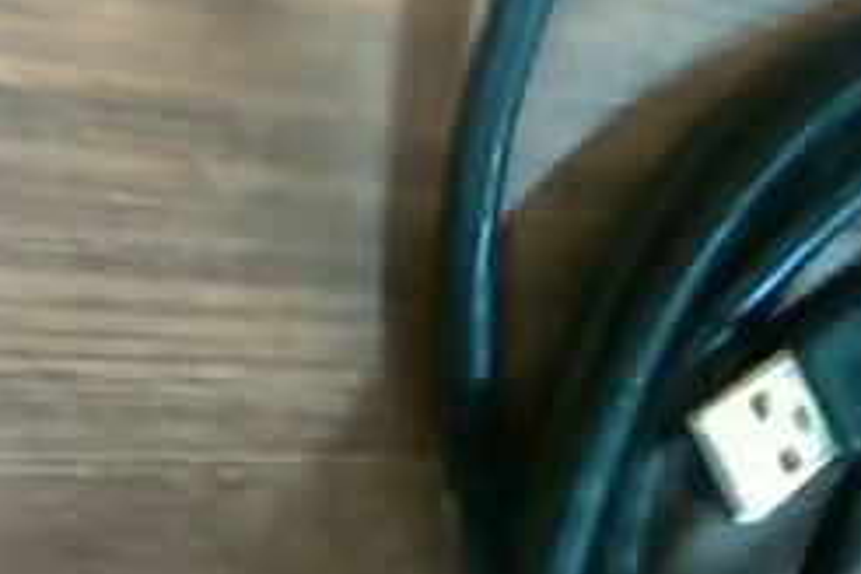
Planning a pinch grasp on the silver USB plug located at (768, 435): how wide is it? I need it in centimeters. 1.3 centimeters.
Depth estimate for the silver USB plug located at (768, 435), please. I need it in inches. 4.5 inches.
